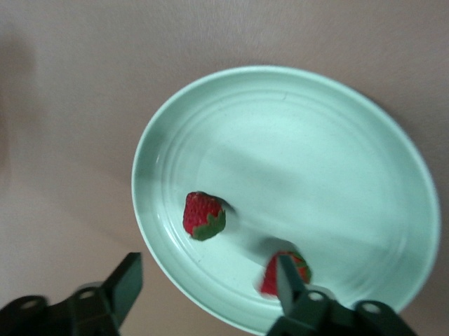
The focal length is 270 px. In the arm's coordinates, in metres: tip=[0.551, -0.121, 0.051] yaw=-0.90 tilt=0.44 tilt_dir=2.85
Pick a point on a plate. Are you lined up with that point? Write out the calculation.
Plate: at (337, 139)
Going straight down, the gripper lands at: (237, 230)
Error right in the picture ≈ 0.065 m
Error up in the picture ≈ 0.076 m
Picture right, in the arm's axes = (cos(yaw), sin(yaw)) = (cos(-0.90), sin(-0.90)) = (0.622, -0.783)
Picture up, in the arm's axes = (-sin(yaw), cos(yaw)) = (0.783, 0.622)
Move = error right * picture right + error up * picture up = 0.065 * (0.622, -0.783) + 0.076 * (0.783, 0.622) = (0.100, -0.004) m
Goal = tip + move = (0.551, -0.121) + (0.100, -0.004) = (0.651, -0.125) m
Distance to move = sqrt(0.100^2 + (-0.004)^2) = 0.100 m
Lined up (within 0.02 m)? 0.100 >= 0.02, so no
